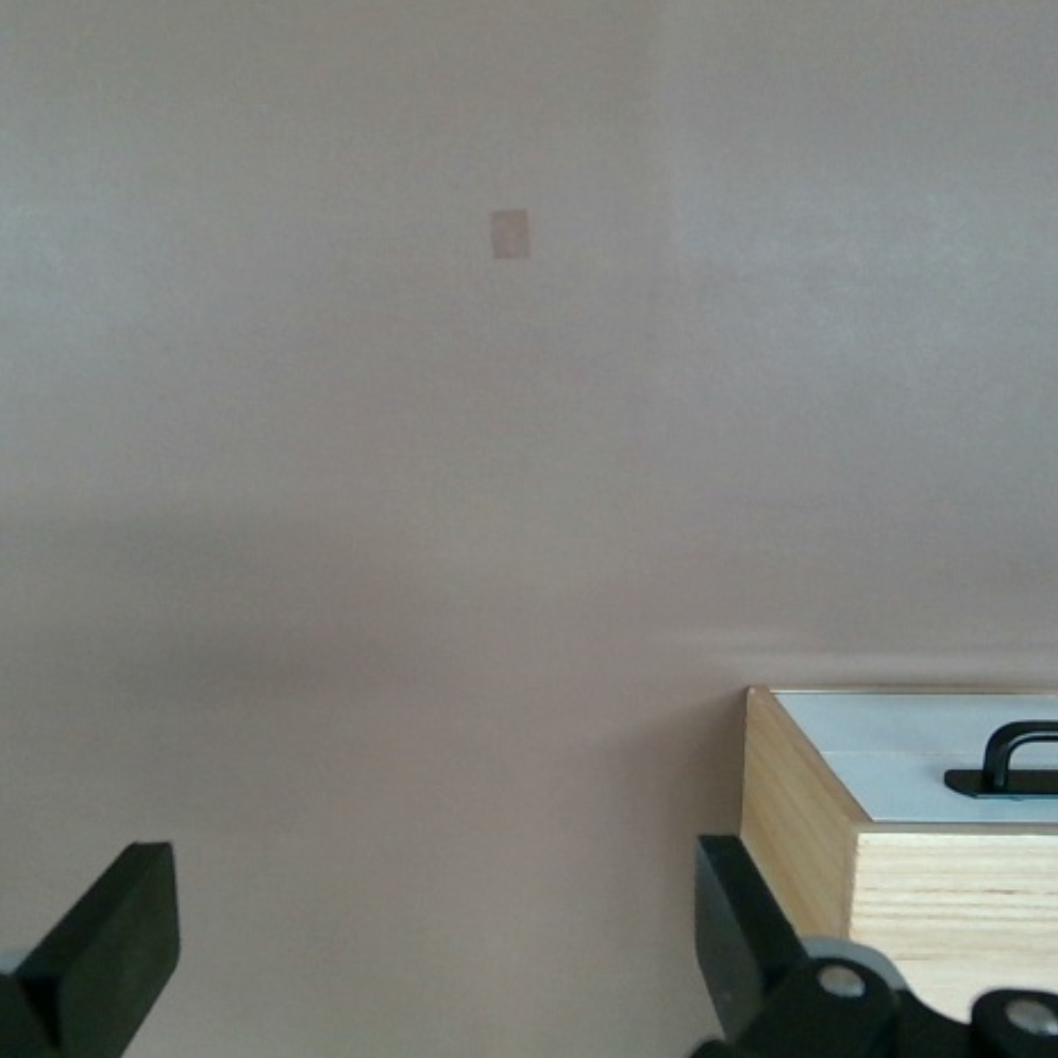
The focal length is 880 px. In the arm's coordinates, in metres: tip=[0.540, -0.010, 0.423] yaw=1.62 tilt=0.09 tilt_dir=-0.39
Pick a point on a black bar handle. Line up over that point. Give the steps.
Black bar handle: at (1015, 734)
Spot straight below the gripper: (504, 506)
Error right in the image: about 0.258 m
Error up in the image: about -0.093 m
Image right, in the arm's axes = (cos(yaw), sin(yaw)) = (cos(1.62), sin(1.62)) = (-0.049, 0.999)
Image up, in the arm's axes = (-sin(yaw), cos(yaw)) = (-0.999, -0.049)
Move = error right * image right + error up * image up = 0.258 * (-0.049, 0.999) + (-0.093) * (-0.999, -0.049) = (0.080, 0.262) m
Goal = tip + move = (0.540, -0.010) + (0.080, 0.262) = (0.620, 0.252) m
Length of the move = sqrt(0.080^2 + 0.262^2) = 0.274 m
Lined up before the move (within 0.02 m)? 0.274 >= 0.02, so no
